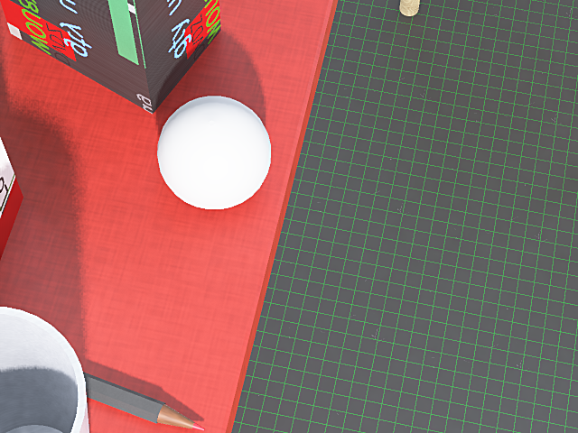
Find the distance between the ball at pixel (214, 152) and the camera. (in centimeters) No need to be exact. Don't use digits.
Fifty-nine centimetres
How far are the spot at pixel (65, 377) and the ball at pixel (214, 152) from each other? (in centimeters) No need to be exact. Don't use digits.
Fourteen centimetres
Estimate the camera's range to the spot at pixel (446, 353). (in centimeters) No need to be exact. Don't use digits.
One hundred fifty-eight centimetres
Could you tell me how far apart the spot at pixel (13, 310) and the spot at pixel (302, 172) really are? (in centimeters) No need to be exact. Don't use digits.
One hundred twenty-two centimetres
